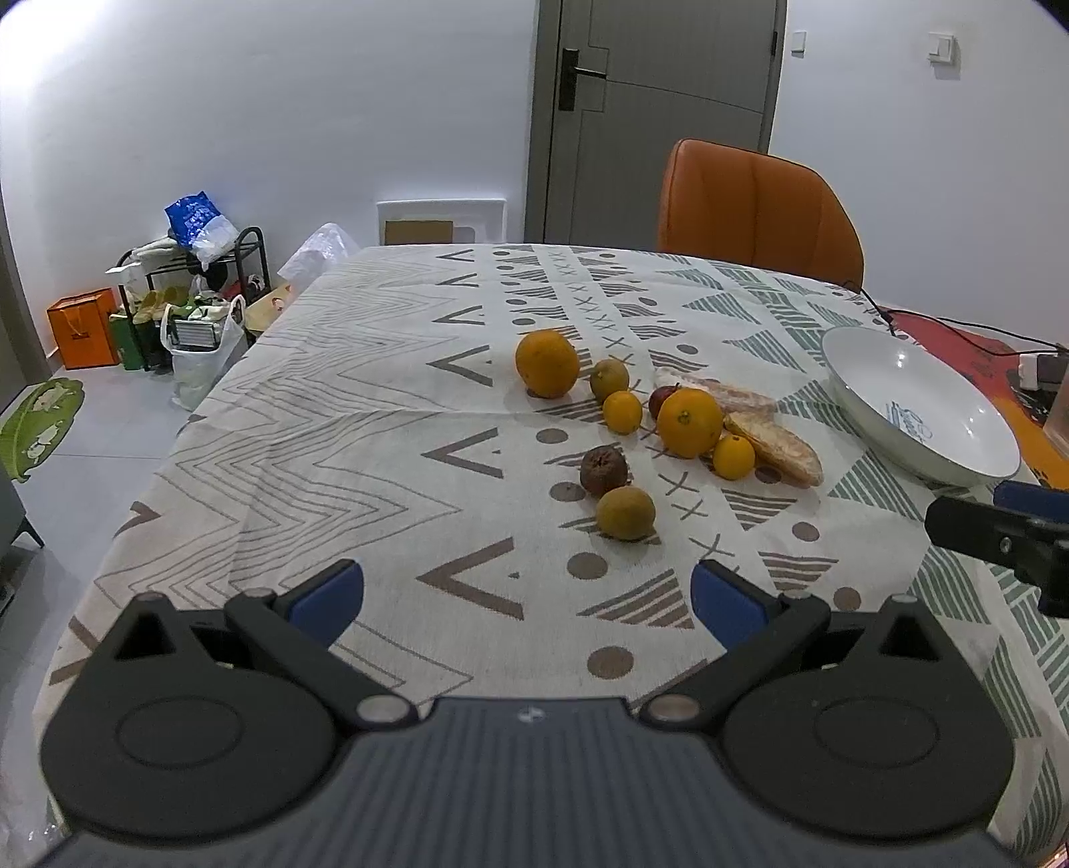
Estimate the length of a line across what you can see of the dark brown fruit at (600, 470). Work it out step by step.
True size ~ 2.5 cm
Edge pixels: (580, 481), (625, 458)
Size in the image = sqrt((625 - 580)**2 + (481 - 458)**2) = 51 px
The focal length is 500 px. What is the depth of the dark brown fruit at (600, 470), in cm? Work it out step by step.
Depth = focal length * true size / size in the image = 500 * 2.5 / 51 = 24.5 cm
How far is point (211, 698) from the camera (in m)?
0.05
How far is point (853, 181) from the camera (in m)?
1.04
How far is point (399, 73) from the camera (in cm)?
124.6
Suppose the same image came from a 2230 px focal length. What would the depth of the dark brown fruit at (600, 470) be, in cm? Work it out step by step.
Depth = focal length * true size / size in the image = 2230 * 2.5 / 51 = 109.3 cm
